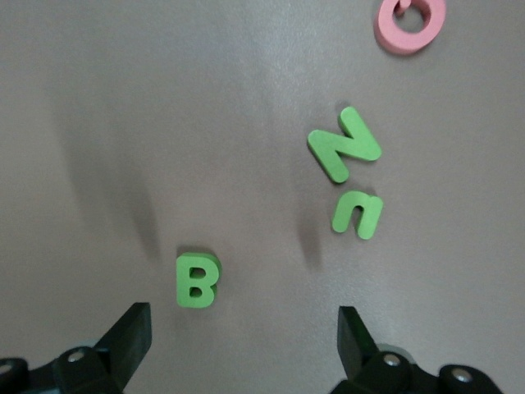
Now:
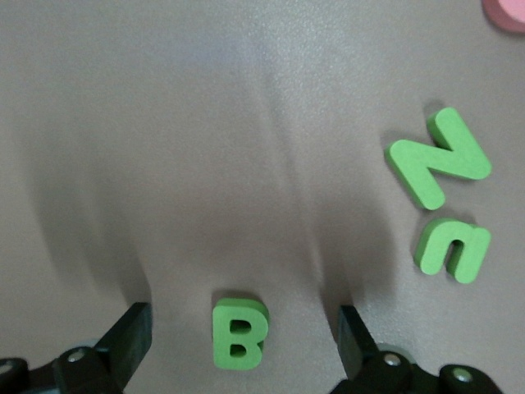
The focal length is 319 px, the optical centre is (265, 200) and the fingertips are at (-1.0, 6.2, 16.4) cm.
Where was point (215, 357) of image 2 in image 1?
[178, 297]
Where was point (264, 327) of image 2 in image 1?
[216, 273]
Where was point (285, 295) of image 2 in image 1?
[234, 249]
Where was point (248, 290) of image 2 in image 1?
[204, 246]
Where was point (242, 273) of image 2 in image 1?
[201, 232]
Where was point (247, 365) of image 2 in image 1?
[202, 304]
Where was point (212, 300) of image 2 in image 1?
[177, 253]
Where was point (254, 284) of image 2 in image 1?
[210, 241]
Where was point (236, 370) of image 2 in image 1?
[194, 308]
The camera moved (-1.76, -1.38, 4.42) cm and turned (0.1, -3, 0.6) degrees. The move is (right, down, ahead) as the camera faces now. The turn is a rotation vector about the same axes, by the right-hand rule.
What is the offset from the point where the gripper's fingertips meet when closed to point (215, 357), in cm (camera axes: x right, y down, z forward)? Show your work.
Same point in image 1: (178, 297)
Lens distortion: small
With the camera's turn undone = (178, 297) rotated by (-0.1, 3, -0.6) degrees = (197, 297)
Shift in y = 297 - 357 = -60 px
Pixels from centre = 297 - 200 = 97 px
Depth = (focal length · move down - pixels from centre · move ahead) / shift = (319 · (-1.38) - 97 · 4.42) / (-60) = (-440.22 - 428.74) / (-60) = -868.96 / (-60) = 14.5 cm
Right of the camera = (x - centre x) · depth / focal length = (215 - 265) · 14.5 / 319 = -2.3 cm
Down from the camera = (y - centre y) · depth / focal length = (357 - 200) · 14.5 / 319 = 7.1 cm
Offset = (right, down, depth) - fingertips = (-2.3, 7.1, 14.5) - (-1.0, 6.2, 16.4) = (-1.3, 0.9, -1.9) cm
Between the fingers? yes
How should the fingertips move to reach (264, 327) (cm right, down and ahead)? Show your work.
Same point in image 1: (216, 273)
Lens distortion: small
With the camera's turn undone = (216, 273) rotated by (-0.1, 3, -0.6) degrees = (234, 274)
Shift in y = 274 - 327 = -53 px
Pixels from centre = 274 - 200 = 74 px
Depth = (focal length · move down - pixels from centre · move ahead) / shift = (319 · (-1.38) - 74 · 4.42) / (-53) = (-440.22 - 327.08) / (-53) = -767.3 / (-53) = 14.5 cm
Right of the camera = (x - centre x) · depth / focal length = (264 - 265) · 14.5 / 319 = 0.0 cm
Down from the camera = (y - centre y) · depth / focal length = (327 - 200) · 14.5 / 319 = 5.8 cm
Offset = (right, down, depth) - fingertips = (0.0, 5.8, 14.5) - (-1.0, 6.2, 16.4) = (1.0, -0.4, -1.9) cm
Between the fingers? yes
